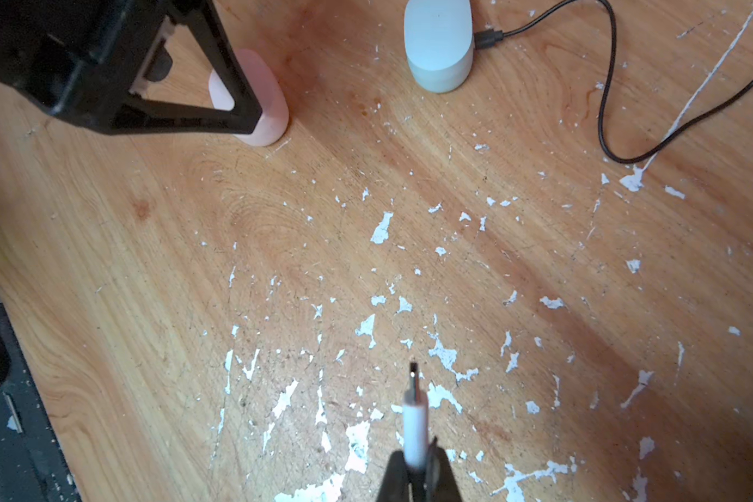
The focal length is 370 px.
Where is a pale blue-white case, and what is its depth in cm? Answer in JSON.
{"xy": [439, 36], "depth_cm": 21.3}
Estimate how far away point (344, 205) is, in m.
0.226
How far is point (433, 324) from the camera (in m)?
0.200
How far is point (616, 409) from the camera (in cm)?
17.4
